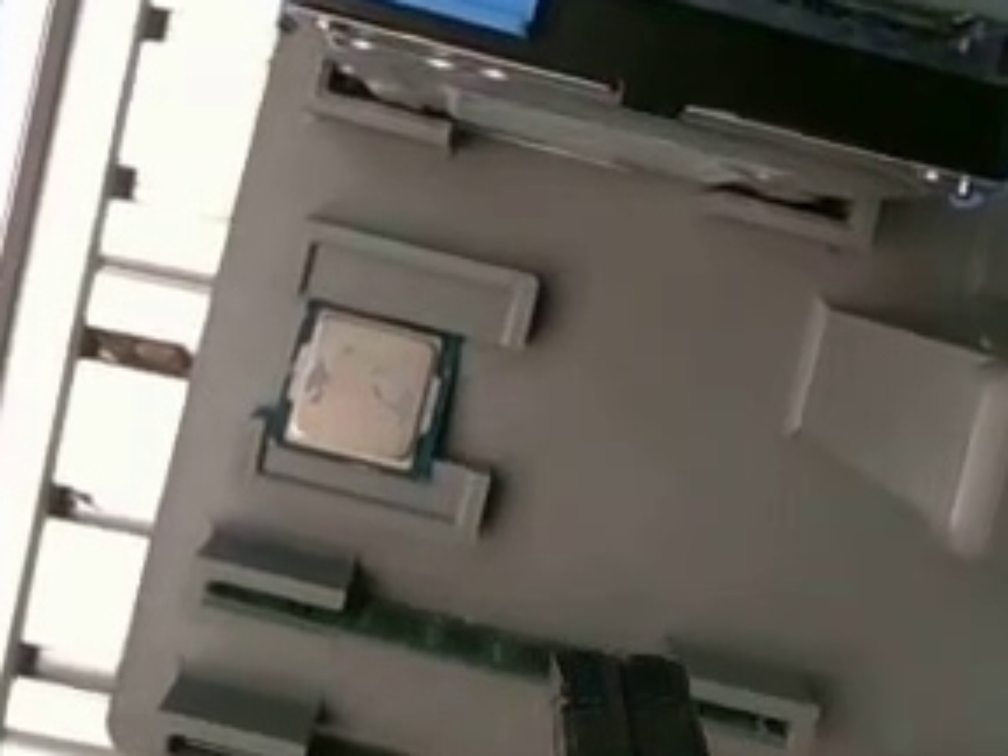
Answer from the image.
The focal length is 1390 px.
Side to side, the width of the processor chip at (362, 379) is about 3.4 centimetres.
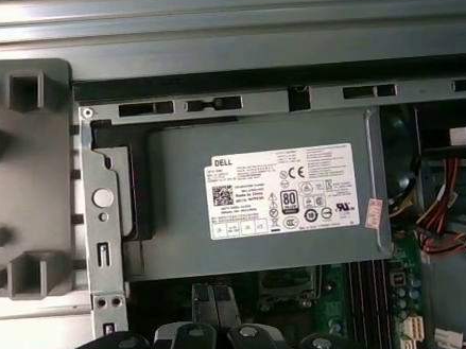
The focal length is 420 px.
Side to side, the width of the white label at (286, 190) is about 4.2 centimetres.
